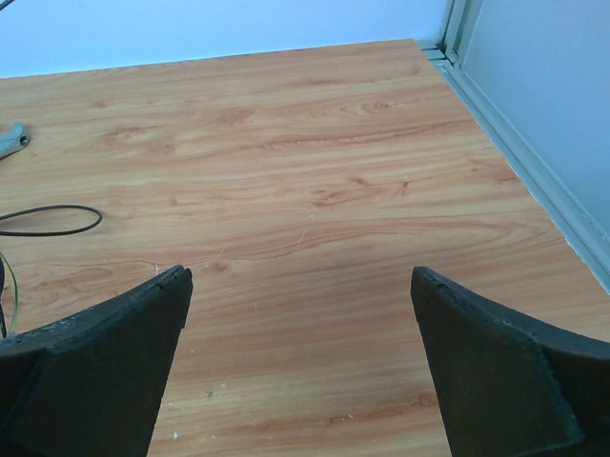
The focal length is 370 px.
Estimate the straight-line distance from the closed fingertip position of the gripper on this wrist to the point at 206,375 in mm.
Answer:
113

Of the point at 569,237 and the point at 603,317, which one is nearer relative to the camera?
the point at 603,317

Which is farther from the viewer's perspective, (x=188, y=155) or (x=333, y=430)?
(x=188, y=155)

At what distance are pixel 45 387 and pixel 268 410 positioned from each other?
0.533ft

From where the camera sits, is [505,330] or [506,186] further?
[506,186]

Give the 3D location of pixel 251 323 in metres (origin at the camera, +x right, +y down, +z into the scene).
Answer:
(-0.033, 0.064, 0.243)

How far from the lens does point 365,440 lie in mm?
197

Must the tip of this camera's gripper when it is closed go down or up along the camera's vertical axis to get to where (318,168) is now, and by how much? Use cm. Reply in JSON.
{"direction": "up", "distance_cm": 7.1}

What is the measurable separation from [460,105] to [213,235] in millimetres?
297

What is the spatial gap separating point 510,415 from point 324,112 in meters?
0.356

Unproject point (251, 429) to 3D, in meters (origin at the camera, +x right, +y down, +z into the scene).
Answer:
(-0.028, 0.112, 0.202)

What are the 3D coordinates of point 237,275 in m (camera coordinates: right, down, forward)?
(-0.046, 0.036, 0.267)

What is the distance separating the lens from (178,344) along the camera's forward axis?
0.234 meters

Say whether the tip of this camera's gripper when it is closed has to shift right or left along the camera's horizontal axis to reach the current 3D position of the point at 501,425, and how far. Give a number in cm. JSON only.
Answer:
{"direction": "right", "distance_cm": 5.2}

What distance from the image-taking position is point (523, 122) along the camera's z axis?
406mm

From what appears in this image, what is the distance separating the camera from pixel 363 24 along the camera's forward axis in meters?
0.504

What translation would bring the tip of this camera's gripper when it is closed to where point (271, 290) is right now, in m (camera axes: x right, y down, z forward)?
(-0.015, 0.025, 0.109)

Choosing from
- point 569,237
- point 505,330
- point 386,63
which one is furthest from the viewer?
point 386,63

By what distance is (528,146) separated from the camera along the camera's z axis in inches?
15.54

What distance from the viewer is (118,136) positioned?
0.379 metres

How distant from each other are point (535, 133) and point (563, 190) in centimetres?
8.2

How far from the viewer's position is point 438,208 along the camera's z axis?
303 millimetres

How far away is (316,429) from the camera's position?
0.201 meters

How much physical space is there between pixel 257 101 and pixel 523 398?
392 mm

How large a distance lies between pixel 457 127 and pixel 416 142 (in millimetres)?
51

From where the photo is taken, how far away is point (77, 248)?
0.940 ft

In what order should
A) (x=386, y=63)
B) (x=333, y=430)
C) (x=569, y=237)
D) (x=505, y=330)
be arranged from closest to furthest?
(x=505, y=330) < (x=333, y=430) < (x=569, y=237) < (x=386, y=63)
